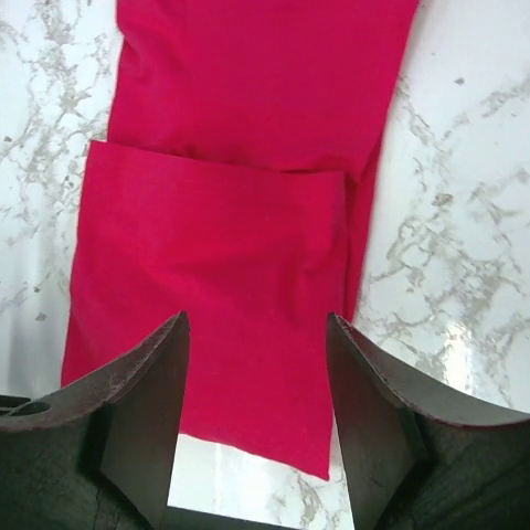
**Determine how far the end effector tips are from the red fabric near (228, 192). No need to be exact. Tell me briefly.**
approx 179 mm

